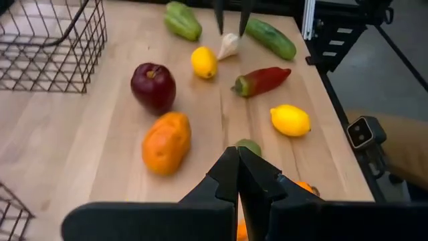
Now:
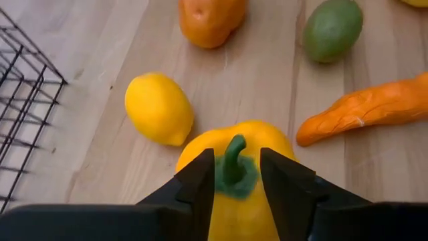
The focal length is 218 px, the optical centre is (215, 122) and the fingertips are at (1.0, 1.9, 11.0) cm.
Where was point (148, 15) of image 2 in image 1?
[110, 144]
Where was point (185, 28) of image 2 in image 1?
[147, 160]
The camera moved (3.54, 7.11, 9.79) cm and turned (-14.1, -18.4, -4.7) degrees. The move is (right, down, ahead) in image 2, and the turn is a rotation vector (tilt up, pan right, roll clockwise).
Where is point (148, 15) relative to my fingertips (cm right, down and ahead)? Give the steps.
Match in image 1: (110, 144)
Lens distortion: small
Corrected for the turn = (110, 144) rotated by (14.1, 18.4, 4.7) degrees = (187, 85)
Shift in y = 85 − 15 = 70 px
Pixels from centre = 85 − 122 = -37 px
Depth = (focal length × move down − pixels from centre × move ahead) / shift = (218 × 7.11 − (-37) × 9.79) / 70 = (1549.98 − (-362.23)) / 70 = 1912.21 / 70 = 27.3 cm
Right of the camera = (x − centre x) × depth / focal length = (148 − 215) × 27.3 / 218 = -8.4 cm
Down from the camera = (y − centre y) × depth / focal length = (15 − 122) × 27.3 / 218 = -13.4 cm
Offset = (right, down, depth) − fingertips = (-8.4, -13.4, 27.3) − (1.0, 1.9, 11.0) = (-9.4, -15.3, 16.3) cm
If I closed now, would that point be between the fingertips? no
